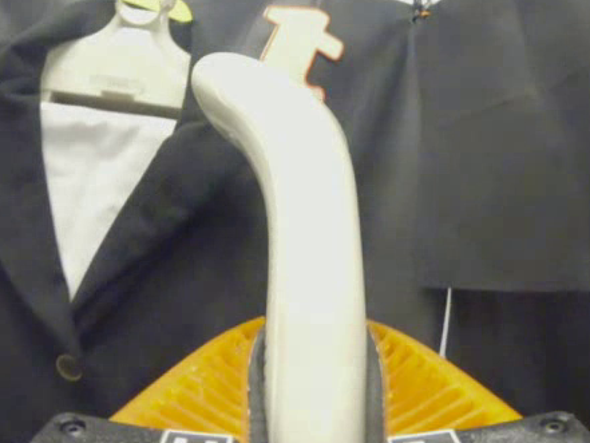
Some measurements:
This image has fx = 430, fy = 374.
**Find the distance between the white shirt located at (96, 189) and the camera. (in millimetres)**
The depth is 288 mm.

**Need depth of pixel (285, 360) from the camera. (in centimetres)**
10.5 cm, roughly.

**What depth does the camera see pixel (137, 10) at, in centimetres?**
The camera is 33.5 cm from pixel (137, 10).

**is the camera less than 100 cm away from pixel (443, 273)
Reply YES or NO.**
YES

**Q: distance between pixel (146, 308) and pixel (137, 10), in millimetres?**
About 298 mm.

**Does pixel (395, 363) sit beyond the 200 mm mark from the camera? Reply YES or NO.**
NO

